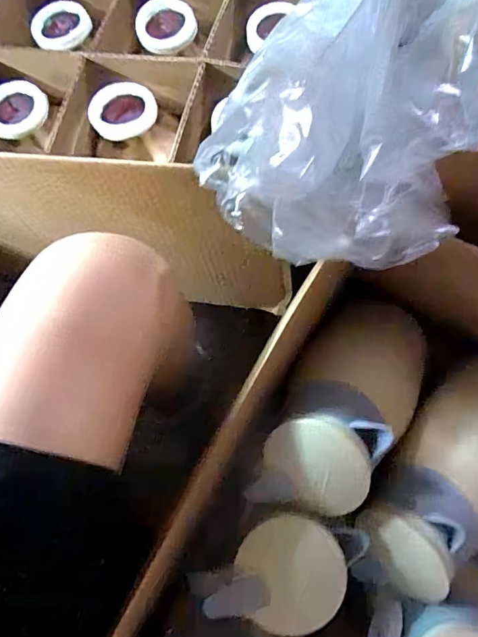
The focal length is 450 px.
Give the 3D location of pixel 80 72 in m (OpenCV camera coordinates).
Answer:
(-0.148, -0.234, 0.434)

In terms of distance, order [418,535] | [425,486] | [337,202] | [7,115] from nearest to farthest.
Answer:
[337,202] → [418,535] → [425,486] → [7,115]

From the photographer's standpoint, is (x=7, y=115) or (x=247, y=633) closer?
(x=247, y=633)

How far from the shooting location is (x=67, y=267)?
324mm

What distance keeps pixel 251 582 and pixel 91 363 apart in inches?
8.27

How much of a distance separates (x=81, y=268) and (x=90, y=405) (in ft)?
0.325

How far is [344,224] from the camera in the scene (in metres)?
0.306

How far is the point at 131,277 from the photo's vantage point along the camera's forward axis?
333 mm

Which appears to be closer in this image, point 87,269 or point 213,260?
point 87,269

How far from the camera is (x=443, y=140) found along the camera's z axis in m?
0.282

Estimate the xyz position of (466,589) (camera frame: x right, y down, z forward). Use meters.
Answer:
(0.195, 0.232, 0.375)

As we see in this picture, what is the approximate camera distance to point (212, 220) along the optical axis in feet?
1.329

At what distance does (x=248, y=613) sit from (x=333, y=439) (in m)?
0.148

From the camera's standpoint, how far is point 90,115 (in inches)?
15.44

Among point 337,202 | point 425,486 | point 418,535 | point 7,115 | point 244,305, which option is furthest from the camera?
point 244,305

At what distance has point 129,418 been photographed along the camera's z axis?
351 mm

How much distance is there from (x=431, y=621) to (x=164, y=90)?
20.24 inches

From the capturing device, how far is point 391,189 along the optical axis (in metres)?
0.293

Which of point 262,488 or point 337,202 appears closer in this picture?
point 337,202

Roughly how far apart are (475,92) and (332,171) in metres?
0.100

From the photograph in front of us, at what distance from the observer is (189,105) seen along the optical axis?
16.61 inches

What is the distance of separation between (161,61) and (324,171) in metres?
0.221

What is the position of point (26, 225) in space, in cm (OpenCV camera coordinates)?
(-21.2, -9.6, 47.7)
